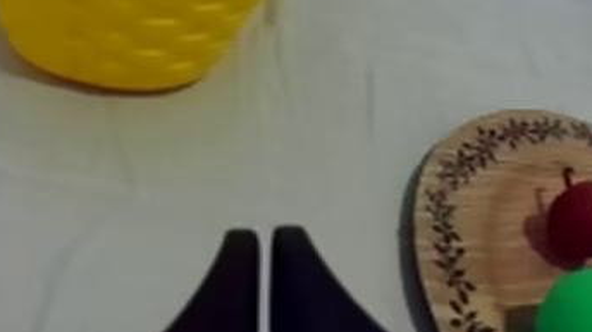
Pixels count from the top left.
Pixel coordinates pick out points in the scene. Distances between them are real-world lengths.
If I drew a straight line from the spot at pixel (x=145, y=133) to the spot at pixel (x=7, y=0), how long would it be? Reply in plain English.
=> The distance from the spot at pixel (x=145, y=133) to the spot at pixel (x=7, y=0) is 0.116 metres.
The spot at pixel (x=355, y=16) and the spot at pixel (x=577, y=162): distance? Reply in plain English.
=> The direct distance between the spot at pixel (x=355, y=16) and the spot at pixel (x=577, y=162) works out to 0.222 metres.
Please tell me the depth of the spot at pixel (x=525, y=181) as seen from the camera. Reply in plain English.
=> The image puts the spot at pixel (x=525, y=181) at a depth of 0.452 metres.
Estimate, in the real 3D scene, the distance from the spot at pixel (x=205, y=73) to the spot at pixel (x=525, y=181). Reply in plain English.
=> The distance from the spot at pixel (x=205, y=73) to the spot at pixel (x=525, y=181) is 0.234 metres.
Tell me the distance from the viewpoint to the spot at pixel (x=7, y=0). Reply in plain English.
=> The camera depth at the spot at pixel (x=7, y=0) is 0.354 metres.
Which is farther away in this picture, the spot at pixel (x=205, y=73) or the spot at pixel (x=355, y=16)? Reply in plain English.
=> Between the spot at pixel (x=205, y=73) and the spot at pixel (x=355, y=16), the one lying at greater depth is the spot at pixel (x=355, y=16).
distance camera the spot at pixel (x=145, y=133)
Reply in plain English.
=> Looking through the camera, the spot at pixel (x=145, y=133) is about 0.393 metres away.
Give me the range from the camera to the spot at pixel (x=577, y=162). Reply in plain English.
=> Along the camera's viewing axis, the spot at pixel (x=577, y=162) is 0.483 metres out.
